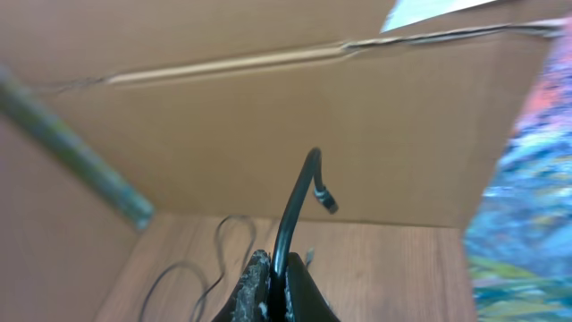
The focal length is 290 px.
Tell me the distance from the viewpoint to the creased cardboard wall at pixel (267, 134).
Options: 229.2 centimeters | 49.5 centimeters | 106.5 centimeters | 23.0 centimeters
49.5 centimeters
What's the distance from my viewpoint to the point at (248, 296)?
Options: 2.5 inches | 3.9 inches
2.5 inches
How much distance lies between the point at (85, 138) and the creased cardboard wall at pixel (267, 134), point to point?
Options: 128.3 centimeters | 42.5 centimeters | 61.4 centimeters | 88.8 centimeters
42.5 centimeters
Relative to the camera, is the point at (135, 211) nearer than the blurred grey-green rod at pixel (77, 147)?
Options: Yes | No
No
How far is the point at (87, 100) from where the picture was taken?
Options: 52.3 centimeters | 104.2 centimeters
52.3 centimeters
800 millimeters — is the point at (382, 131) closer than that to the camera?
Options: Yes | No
Yes
